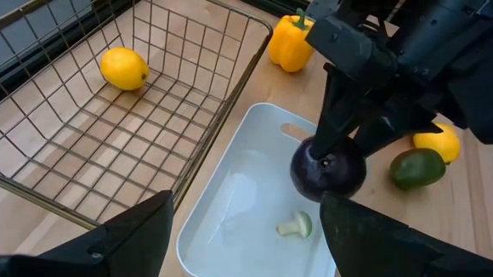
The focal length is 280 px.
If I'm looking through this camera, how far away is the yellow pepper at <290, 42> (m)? 0.417 m
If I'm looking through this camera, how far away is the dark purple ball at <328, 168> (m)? 0.249 m
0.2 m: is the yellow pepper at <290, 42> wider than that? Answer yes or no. No
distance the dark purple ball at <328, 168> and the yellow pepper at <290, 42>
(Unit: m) 0.249 m
